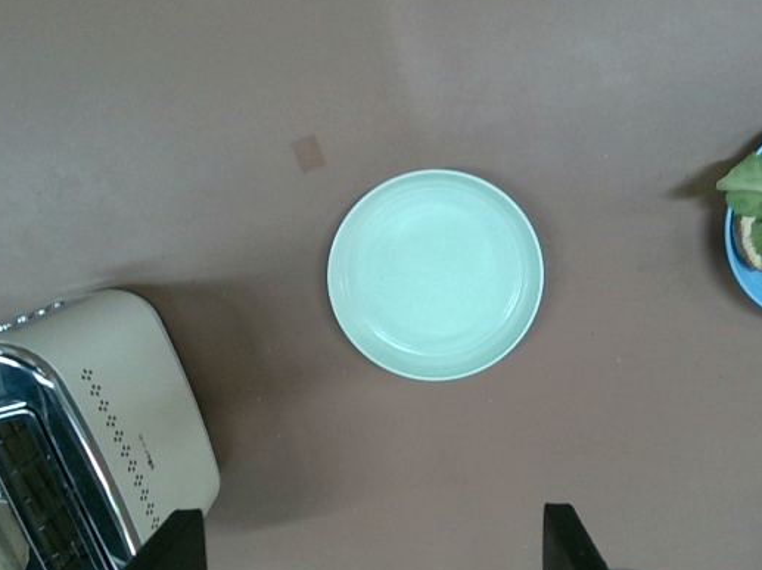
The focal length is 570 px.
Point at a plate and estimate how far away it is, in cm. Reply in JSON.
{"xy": [434, 259], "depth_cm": 54.0}
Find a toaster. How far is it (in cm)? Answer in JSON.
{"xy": [67, 405], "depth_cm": 39.3}
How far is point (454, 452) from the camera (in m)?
0.601
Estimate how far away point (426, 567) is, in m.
0.637
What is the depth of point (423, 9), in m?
0.492
